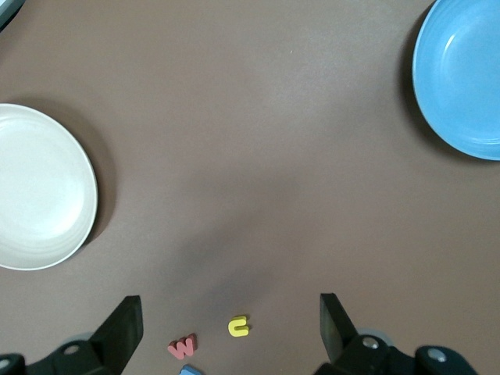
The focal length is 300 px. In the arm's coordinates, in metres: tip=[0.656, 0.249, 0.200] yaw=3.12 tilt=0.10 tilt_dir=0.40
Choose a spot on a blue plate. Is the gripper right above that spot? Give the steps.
Blue plate: at (457, 48)
Going straight down, the gripper lands at: (256, 212)
Offset right in the image ≈ 0.214 m
Offset up in the image ≈ 0.179 m
Image right, in the arm's axes = (cos(yaw), sin(yaw)) = (cos(3.12), sin(3.12)) = (-1.000, 0.022)
Image up, in the arm's axes = (-sin(yaw), cos(yaw)) = (-0.022, -1.000)
Move = offset right * image right + offset up * image up = 0.214 * (-1.000, 0.022) + 0.179 * (-0.022, -1.000) = (-0.218, -0.174) m
Goal = tip + move = (0.656, 0.249) + (-0.218, -0.174) = (0.438, 0.075) m
Distance to move = sqrt((-0.218)^2 + (-0.174)^2) = 0.279 m
Lined up (within 0.02 m)? 0.279 >= 0.02, so no
